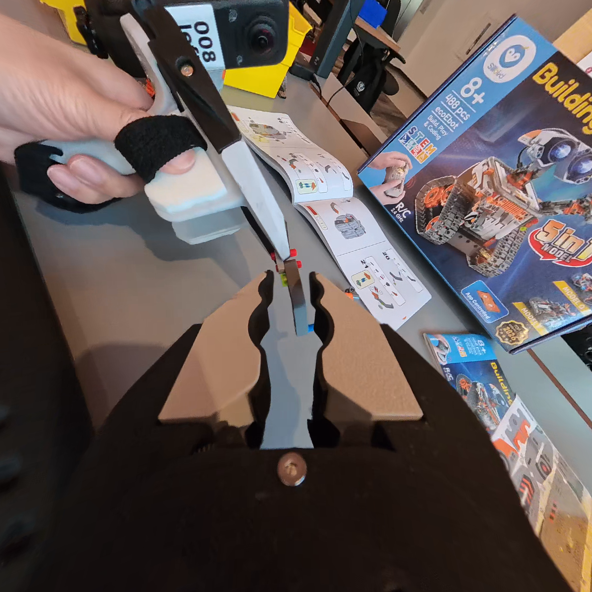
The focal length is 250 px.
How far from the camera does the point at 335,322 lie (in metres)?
0.096

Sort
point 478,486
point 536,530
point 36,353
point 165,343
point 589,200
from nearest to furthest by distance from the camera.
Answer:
1. point 478,486
2. point 36,353
3. point 165,343
4. point 536,530
5. point 589,200

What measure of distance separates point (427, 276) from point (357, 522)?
0.370m

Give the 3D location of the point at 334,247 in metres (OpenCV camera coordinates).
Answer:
(0.044, -0.055, 0.282)

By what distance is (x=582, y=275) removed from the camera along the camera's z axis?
27.0 centimetres

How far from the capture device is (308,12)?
268.9cm

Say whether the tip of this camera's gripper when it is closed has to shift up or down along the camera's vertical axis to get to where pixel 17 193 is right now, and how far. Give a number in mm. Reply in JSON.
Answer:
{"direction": "up", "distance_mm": 54}

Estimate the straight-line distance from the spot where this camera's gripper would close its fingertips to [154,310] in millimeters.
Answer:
97

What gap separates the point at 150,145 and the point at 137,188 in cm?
5.7

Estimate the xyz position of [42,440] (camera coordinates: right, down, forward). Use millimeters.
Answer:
(-105, 60, 103)

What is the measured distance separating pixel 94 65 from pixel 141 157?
0.210 feet

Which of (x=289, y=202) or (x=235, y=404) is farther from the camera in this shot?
(x=289, y=202)

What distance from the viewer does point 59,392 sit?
0.381 ft

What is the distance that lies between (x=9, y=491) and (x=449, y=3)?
8326mm

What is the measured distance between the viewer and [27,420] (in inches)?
4.09

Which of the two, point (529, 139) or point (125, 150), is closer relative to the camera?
point (125, 150)

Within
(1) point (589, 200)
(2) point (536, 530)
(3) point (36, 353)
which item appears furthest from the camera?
(1) point (589, 200)

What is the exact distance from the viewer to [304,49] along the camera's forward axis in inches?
91.27

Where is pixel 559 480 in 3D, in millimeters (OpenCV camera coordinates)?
(284, 199, 267)

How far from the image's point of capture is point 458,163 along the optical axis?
0.310 metres

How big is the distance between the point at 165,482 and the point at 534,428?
16.07 inches

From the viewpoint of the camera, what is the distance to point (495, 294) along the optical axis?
1.008ft

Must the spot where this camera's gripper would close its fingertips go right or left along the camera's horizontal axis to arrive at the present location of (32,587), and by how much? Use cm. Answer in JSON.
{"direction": "left", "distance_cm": 4.1}

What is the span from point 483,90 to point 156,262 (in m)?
0.404

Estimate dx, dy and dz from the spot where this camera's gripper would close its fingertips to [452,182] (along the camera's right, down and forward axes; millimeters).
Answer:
(200, -131, 162)

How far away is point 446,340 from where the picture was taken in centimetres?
29.3

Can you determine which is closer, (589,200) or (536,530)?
(536,530)
